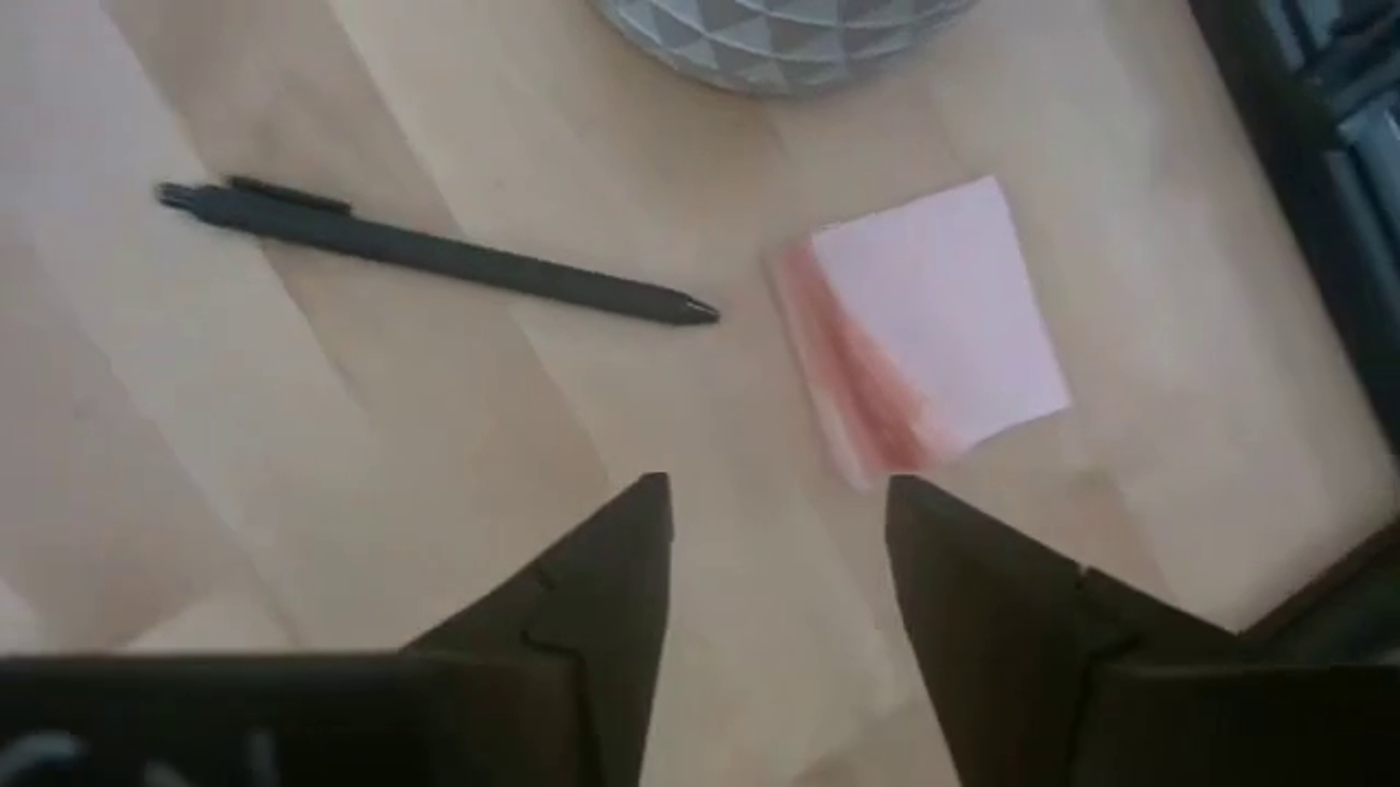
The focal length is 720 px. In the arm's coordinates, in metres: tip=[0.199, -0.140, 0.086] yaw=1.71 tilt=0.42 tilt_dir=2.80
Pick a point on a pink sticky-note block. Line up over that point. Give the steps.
Pink sticky-note block: pixel (924, 329)
Going straight down, the gripper lands at: (667, 464)
Gap right in the picture ≈ 0.077 m
Gap up in the picture ≈ 0.041 m
Picture right, in the arm's axes = (cos(yaw), sin(yaw)) = (cos(1.71), sin(1.71)) = (-0.139, 0.990)
Picture up, in the arm's axes = (-sin(yaw), cos(yaw)) = (-0.990, -0.139)
Move = gap right × picture right + gap up × picture up = 0.077 × (-0.139, 0.990) + 0.041 × (-0.990, -0.139) = (-0.051, 0.071) m
Target = tip + move = (0.199, -0.140) + (-0.051, 0.071) = (0.148, -0.069) m
Length of the move = √((-0.051)² + 0.071²) = 0.087 m
Lined up before moving (within 0.02 m)? 0.087 ≥ 0.02, so no
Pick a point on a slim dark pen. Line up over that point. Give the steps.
Slim dark pen: pixel (440, 252)
Going straight down, the gripper lands at: (667, 464)
Gap right in the picture ≈ -0.061 m
Gap up in the picture ≈ 0.056 m
Picture right, in the arm's axes = (cos(yaw), sin(yaw)) = (cos(1.71), sin(1.71)) = (-0.139, 0.990)
Picture up, in the arm's axes = (-sin(yaw), cos(yaw)) = (-0.990, -0.139)
Move = gap right × picture right + gap up × picture up = -0.061 × (-0.139, 0.990) + 0.056 × (-0.990, -0.139) = (-0.047, -0.068) m
Target = tip + move = (0.199, -0.140) + (-0.047, -0.068) = (0.152, -0.208) m
Length of the move = √((-0.047)² + (-0.068)²) = 0.083 m
Lined up before moving (within 0.02 m)? 0.083 ≥ 0.02, so no
